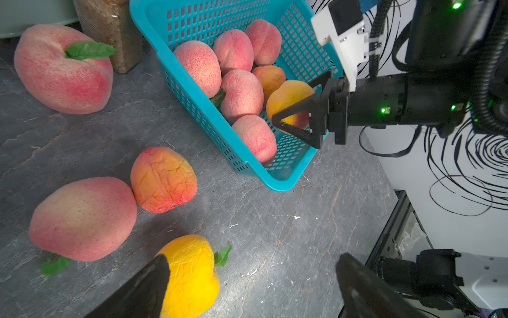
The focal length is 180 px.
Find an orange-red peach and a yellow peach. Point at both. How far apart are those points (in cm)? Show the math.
Orange-red peach: pixel (163, 180), depth ≈ 18.9 cm
Yellow peach: pixel (193, 275), depth ≈ 17.3 cm
Offset in the image plane ≈ 9.3 cm
Depth offset = 18.9 − 17.3 = 1.6 cm
Total distance = √(offset in the image plane² + depth offset²) = √(9.3² + 1.6²) = 9.4 cm
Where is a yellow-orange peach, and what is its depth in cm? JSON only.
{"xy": [288, 93], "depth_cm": 25.5}
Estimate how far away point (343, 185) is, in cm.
44.6
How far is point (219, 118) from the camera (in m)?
0.195
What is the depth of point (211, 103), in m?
0.194
